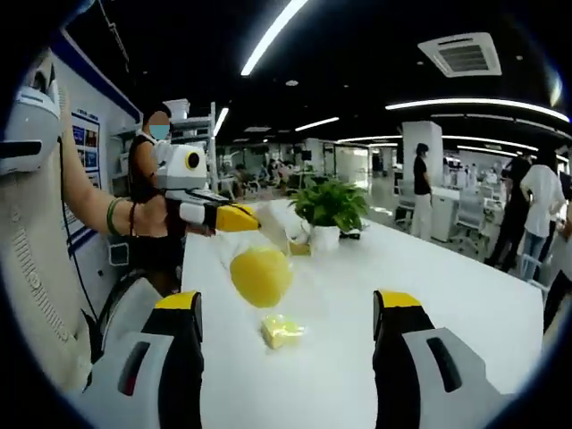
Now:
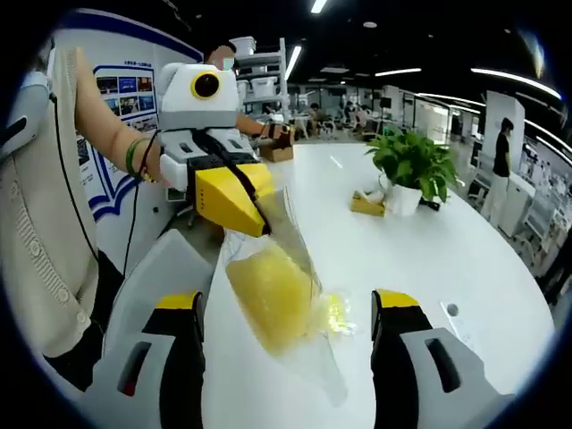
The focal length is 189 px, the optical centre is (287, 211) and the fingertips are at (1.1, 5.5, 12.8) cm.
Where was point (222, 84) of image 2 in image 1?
[200, 159]
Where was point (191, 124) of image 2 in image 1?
[185, 186]
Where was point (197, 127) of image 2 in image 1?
[188, 188]
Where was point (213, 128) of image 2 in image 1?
[195, 188]
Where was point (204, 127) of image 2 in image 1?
[191, 188]
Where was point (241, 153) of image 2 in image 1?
[225, 200]
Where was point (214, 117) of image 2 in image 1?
[196, 181]
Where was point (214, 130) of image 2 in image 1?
[196, 190]
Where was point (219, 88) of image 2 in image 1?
[199, 162]
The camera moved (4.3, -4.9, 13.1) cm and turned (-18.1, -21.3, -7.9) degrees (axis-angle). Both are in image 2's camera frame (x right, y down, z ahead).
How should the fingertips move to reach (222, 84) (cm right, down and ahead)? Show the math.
In image 1: (200, 159)
Lens distortion: large, but it mostly cancels out here
With the camera's turn undone = (200, 159) rotated by (18.1, 21.3, 7.9) degrees = (282, 87)
Disparity in x = 282 - 222 = 60 px
Pixels from centre = 282 - 287 = -5 px
Depth = (focal length · move right - pixels from centre · move ahead) / disparity = (189 · 4.3 - (-5) · 13.1) / 60 = (812.7 - (-65.5)) / 60 = 878.2 / 60 = 14.6 cm
Right of the camera ≈ -6.4 cm
Down from the camera ≈ -12.4 cm
Offset = (right, down, depth) - fingertips = (-6.4, -12.4, 14.6) - (1.1, 5.5, 12.8) = (-7.5, -17.9, 1.8) cm
Would closing now pinch that exact spot? no
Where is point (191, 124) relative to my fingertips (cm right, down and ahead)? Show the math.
In image 1: (185, 186)
Lens distortion: large, but it mostly cancels out here
With the camera's turn undone = (185, 186) rotated by (18.1, 21.3, 7.9) degrees = (266, 118)
Disparity in x = 266 - 191 = 75 px
Pixels from centre = 266 - 287 = -21 px
Depth = (focal length · move right - pixels from centre · move ahead) / disparity = (189 · 4.3 - (-21) · 13.1) / 75 = (812.7 - (-275.1)) / 75 = 1087.8 / 75 = 14.5 cm
Right of the camera ≈ -8.8 cm
Down from the camera ≈ -8.0 cm
Offset = (right, down, depth) - fingertips = (-8.8, -8.0, 14.5) - (1.1, 5.5, 12.8) = (-9.9, -13.5, 1.7) cm
Would closing now pinch that exact spot? no
